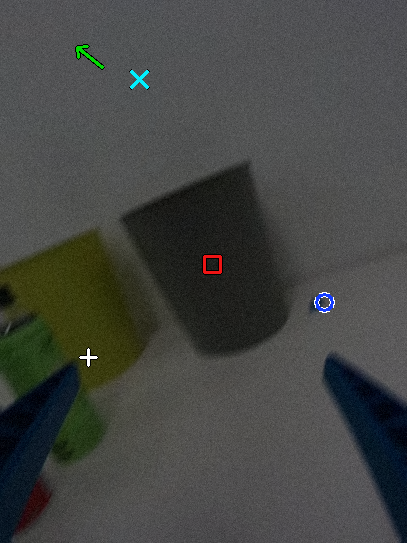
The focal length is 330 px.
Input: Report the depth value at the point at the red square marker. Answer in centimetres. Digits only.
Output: 41.1
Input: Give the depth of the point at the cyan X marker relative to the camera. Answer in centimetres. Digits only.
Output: 52.5
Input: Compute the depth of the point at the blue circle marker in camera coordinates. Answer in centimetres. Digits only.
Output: 48.4
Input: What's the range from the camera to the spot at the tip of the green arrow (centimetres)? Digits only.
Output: 52.5
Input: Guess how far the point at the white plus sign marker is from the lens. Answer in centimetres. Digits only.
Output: 51.2
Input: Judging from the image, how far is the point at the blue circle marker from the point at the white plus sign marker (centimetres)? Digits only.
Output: 36.5
